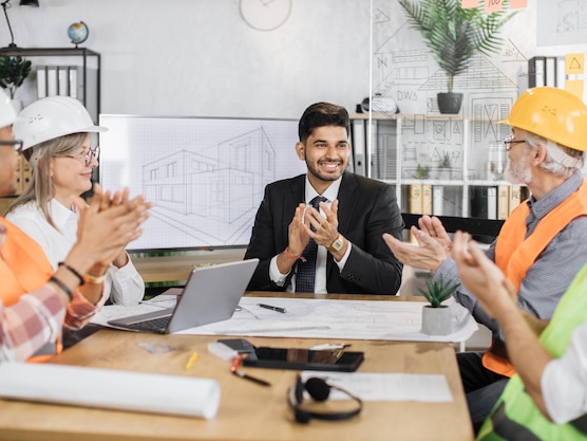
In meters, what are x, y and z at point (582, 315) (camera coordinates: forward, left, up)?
(1.28, -0.52, -0.17)

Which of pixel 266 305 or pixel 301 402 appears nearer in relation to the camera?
pixel 301 402

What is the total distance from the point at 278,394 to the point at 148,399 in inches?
10.4

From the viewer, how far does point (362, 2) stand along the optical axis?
4884 millimetres

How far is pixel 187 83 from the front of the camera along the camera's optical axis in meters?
5.01

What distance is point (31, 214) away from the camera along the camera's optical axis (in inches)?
96.6

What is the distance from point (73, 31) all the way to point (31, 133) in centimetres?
265

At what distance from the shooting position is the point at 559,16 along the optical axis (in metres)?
3.36

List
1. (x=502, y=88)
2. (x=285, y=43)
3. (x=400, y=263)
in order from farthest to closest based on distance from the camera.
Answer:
(x=285, y=43), (x=502, y=88), (x=400, y=263)

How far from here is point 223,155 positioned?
4.39 metres

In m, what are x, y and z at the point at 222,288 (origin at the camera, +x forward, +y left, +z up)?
(1.98, 0.20, -0.19)

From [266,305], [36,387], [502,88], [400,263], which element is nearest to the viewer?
[36,387]

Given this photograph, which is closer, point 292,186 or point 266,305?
point 266,305

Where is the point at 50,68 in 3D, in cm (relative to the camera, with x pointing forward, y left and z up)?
(481, 162, 101)

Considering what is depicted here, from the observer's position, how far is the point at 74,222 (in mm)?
2563

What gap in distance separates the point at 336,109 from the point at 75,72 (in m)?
2.47

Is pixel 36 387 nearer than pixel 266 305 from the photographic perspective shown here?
Yes

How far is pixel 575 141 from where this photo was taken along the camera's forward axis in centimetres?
219

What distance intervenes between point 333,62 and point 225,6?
0.84m

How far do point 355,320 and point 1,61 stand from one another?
374 centimetres

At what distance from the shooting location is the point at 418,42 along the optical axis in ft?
12.5

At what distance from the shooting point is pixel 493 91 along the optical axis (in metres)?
3.60

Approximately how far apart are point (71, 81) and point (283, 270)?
9.09ft
